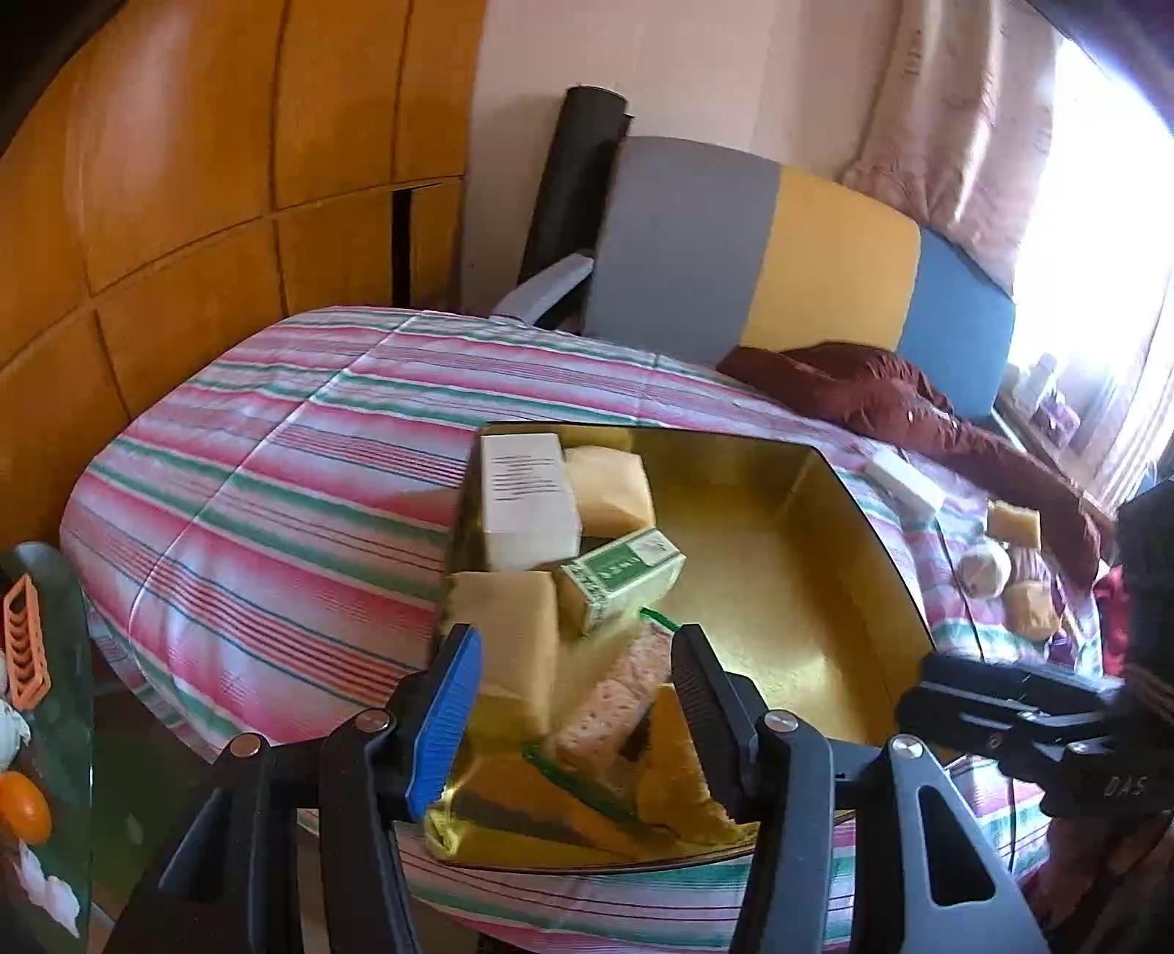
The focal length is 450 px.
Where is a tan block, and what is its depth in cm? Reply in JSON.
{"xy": [610, 489], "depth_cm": 29.4}
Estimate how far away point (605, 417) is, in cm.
42.3
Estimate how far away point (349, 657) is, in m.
0.223
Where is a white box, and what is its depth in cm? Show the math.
Position in the image: (527, 500)
Edge pixels: (480, 505), (575, 497)
Span in the image = √((575 - 480)² + (505 - 497)²) = 95 px
Real span ≈ 5.3 cm
Depth = focal length × real span / span in the image = 450 × 5.3 / 95 = 25.1 cm
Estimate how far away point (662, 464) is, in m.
0.350
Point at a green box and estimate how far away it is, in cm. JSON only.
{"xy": [624, 580], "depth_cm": 24.4}
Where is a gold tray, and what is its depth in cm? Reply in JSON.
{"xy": [778, 588], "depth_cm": 29.7}
